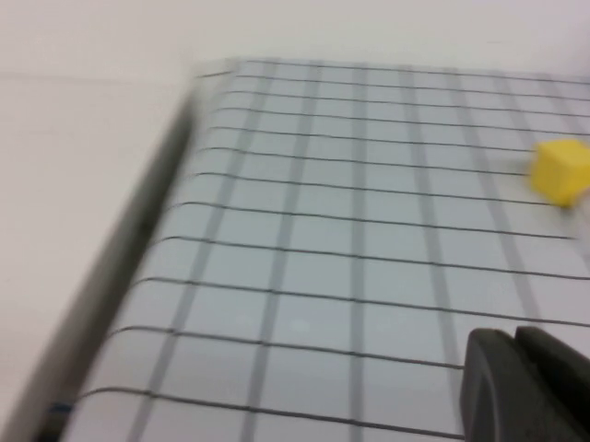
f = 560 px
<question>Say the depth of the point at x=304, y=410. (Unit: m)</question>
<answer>~0.260 metres</answer>
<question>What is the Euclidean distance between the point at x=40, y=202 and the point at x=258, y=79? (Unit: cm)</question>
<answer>~25.4 centimetres</answer>
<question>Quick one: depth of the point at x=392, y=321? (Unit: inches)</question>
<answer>~12.1 inches</answer>
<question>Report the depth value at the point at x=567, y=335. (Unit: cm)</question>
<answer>~30.2 centimetres</answer>
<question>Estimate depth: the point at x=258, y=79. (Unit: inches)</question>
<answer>~23.5 inches</answer>
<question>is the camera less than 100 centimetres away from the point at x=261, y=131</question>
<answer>yep</answer>
